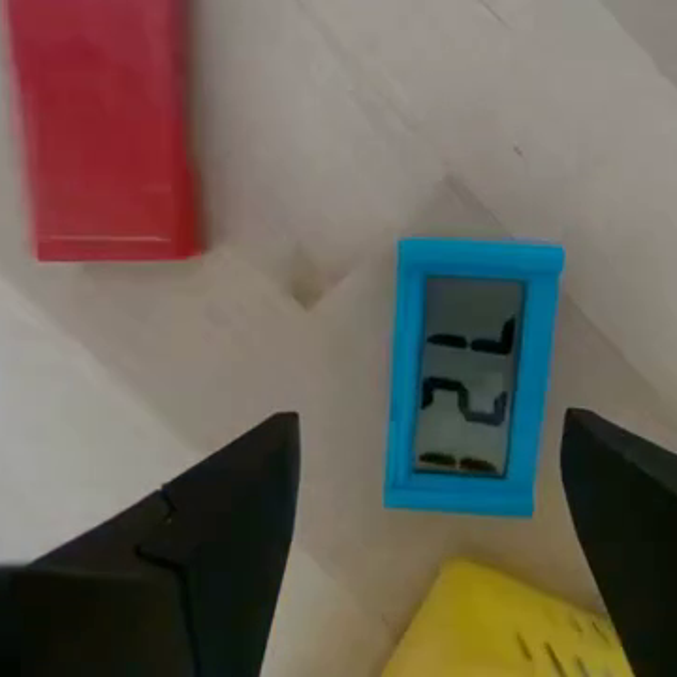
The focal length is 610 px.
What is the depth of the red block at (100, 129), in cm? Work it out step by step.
Real size ~ 3.5 cm
Opposite edges: (20, 135), (189, 123)
Apparent size = sqrt((189 - 20)**2 + (135 - 123)**2) = 169 px
Distance from the camera = focal length * real size / apparent size = 610 * 3.5 / 169 = 12.6 cm
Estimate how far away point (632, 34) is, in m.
0.131
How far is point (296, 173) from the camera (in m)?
0.141
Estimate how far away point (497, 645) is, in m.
0.117
